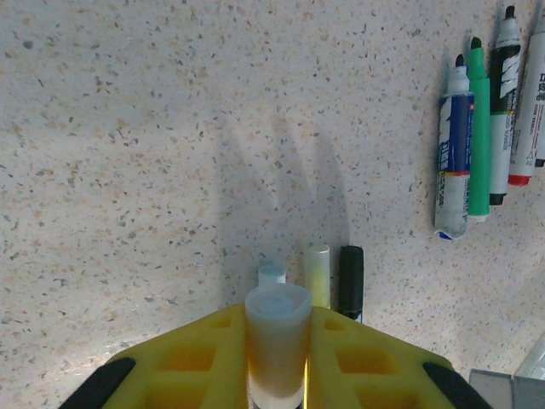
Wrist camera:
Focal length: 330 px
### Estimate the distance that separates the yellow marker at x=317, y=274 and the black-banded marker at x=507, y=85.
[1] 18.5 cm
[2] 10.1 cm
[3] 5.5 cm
1

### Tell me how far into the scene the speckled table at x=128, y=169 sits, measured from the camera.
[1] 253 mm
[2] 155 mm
2

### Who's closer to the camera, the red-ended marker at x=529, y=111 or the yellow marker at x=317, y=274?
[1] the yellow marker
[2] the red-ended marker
1

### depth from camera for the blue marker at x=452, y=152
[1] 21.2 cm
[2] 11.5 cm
1

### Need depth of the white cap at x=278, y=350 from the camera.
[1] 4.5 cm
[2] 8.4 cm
2

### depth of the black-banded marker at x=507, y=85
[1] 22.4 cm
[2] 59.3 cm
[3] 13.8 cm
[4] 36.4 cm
1

